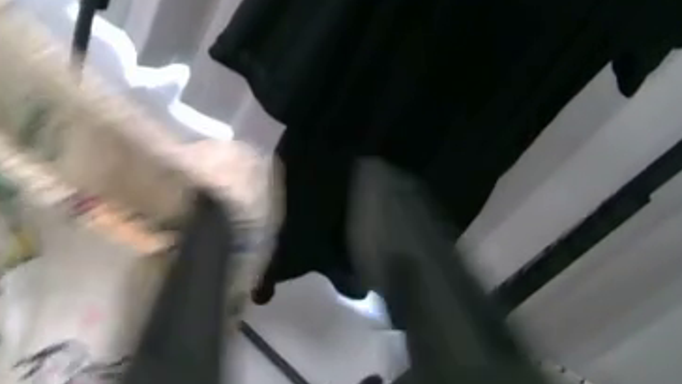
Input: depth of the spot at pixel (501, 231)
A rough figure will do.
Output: 113 cm
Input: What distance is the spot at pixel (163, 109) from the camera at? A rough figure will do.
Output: 136 cm
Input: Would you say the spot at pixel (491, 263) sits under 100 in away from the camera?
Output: Yes
